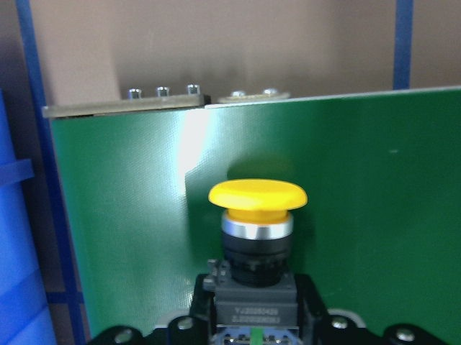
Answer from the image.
Query: From the image, estimate how long the yellow button really is. (in mm) Answer in JSON.
Result: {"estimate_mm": 41}
